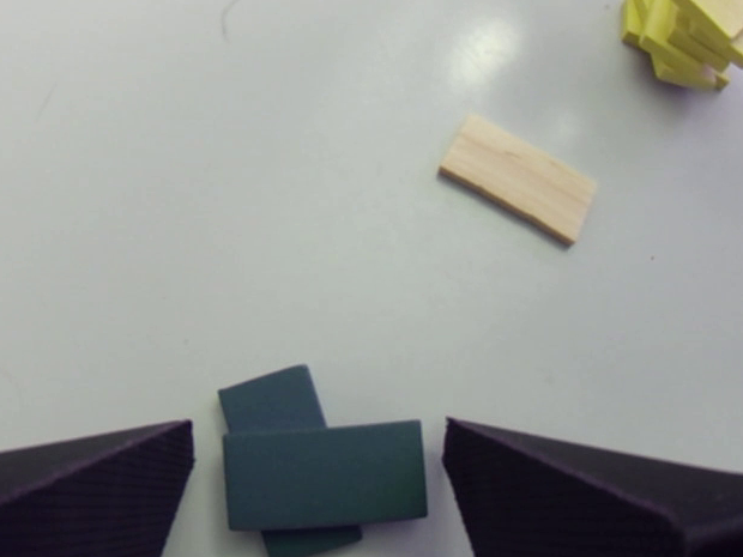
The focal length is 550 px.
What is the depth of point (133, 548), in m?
0.088
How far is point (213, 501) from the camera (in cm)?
11.9
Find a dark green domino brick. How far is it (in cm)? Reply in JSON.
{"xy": [314, 478], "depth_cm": 11.4}
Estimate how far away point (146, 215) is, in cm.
13.8
